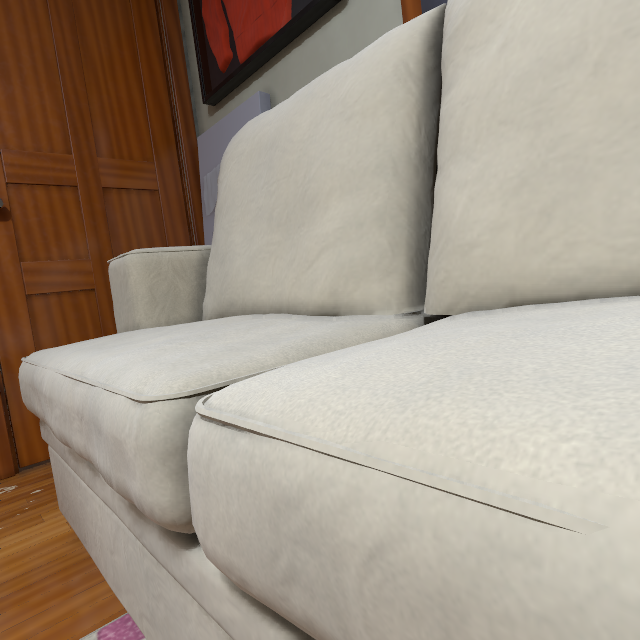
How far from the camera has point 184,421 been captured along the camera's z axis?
15.10 inches

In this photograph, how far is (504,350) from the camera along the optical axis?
0.258m

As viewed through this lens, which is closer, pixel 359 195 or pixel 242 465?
pixel 242 465

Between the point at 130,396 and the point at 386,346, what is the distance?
0.813 ft

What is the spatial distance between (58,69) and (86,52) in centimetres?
14.7

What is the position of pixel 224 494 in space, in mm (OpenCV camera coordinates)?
(-63, 116, 290)

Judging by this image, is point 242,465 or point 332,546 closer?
point 332,546

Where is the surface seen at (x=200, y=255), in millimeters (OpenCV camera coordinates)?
(-313, -169, 1144)

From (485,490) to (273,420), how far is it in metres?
0.140

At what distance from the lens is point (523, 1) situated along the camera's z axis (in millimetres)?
504

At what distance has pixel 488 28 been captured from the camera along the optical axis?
545 millimetres

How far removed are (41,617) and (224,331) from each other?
638mm

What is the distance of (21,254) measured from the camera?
1576 millimetres

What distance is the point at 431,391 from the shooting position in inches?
8.49

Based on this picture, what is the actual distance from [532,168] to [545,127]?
4.3 centimetres

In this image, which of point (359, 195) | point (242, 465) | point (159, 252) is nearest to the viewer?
point (242, 465)

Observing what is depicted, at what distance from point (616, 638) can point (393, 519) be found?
7.9 centimetres

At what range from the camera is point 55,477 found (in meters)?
1.027

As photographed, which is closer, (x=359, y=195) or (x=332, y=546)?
(x=332, y=546)

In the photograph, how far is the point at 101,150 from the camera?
5.774ft

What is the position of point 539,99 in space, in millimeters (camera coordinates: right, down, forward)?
(234, -235, 466)

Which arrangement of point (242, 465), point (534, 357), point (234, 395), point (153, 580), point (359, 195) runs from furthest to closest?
point (359, 195), point (153, 580), point (234, 395), point (242, 465), point (534, 357)

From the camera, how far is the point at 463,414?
0.618ft
